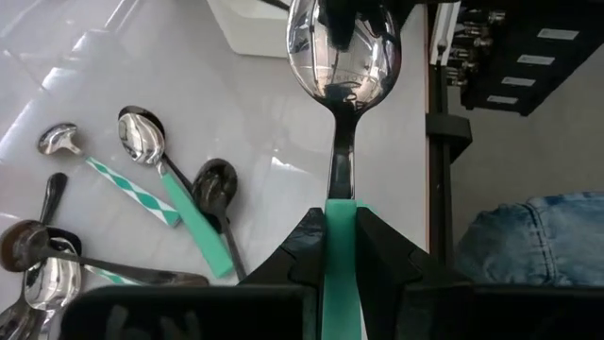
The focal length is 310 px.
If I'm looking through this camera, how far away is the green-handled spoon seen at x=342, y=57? 9.5 centimetres
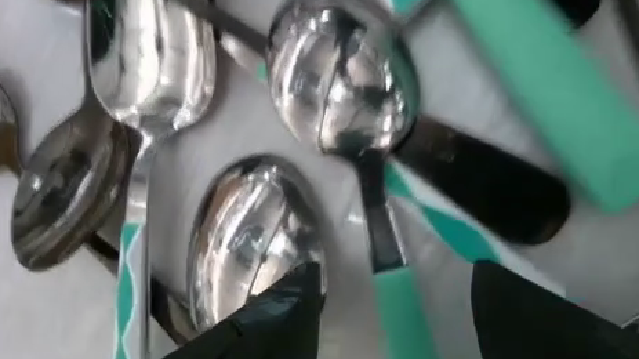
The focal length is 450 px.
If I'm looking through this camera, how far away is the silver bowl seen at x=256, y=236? 12.0 centimetres
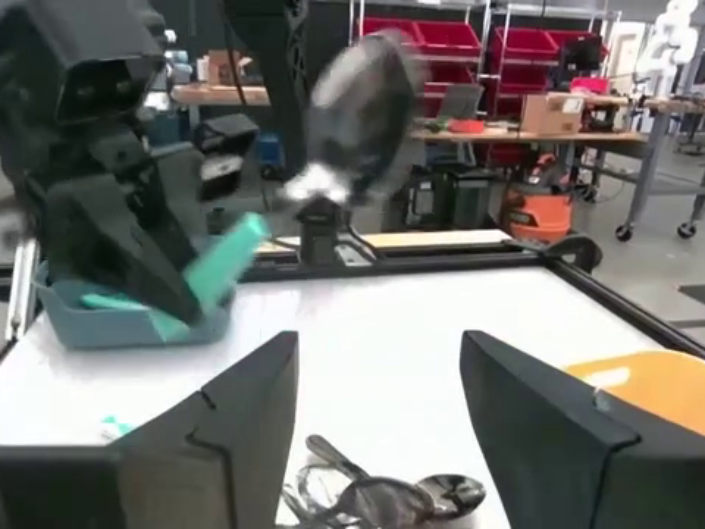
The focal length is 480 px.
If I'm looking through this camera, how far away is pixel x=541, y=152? 344.1 centimetres
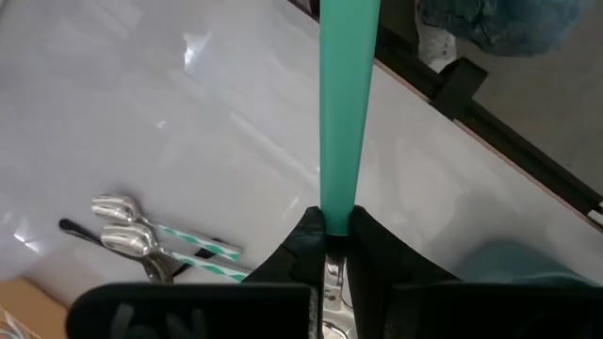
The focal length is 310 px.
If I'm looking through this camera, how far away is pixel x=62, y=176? 35.4 centimetres
